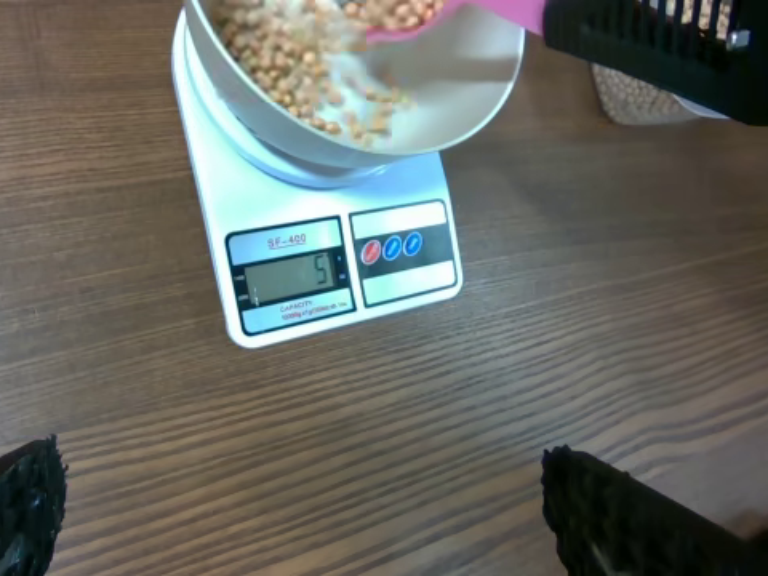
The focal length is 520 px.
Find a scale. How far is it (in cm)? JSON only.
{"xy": [335, 237], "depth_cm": 29.3}
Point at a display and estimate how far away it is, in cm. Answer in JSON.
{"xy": [292, 277], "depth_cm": 28.3}
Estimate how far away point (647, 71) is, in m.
0.173
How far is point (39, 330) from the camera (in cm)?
25.4
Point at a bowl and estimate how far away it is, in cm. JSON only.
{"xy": [455, 66], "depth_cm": 28.5}
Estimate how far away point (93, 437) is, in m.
0.256
